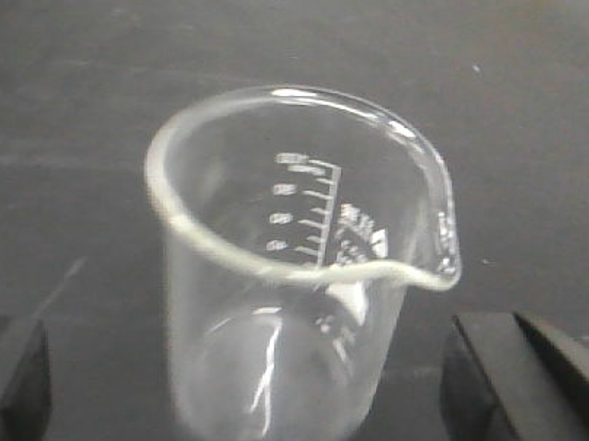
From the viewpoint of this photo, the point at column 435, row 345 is 20.8 centimeters away.
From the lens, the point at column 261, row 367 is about 16.7 centimeters away.
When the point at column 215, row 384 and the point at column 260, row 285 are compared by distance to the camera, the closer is the point at column 260, row 285.
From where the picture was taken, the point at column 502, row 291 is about 22.0 centimeters away.
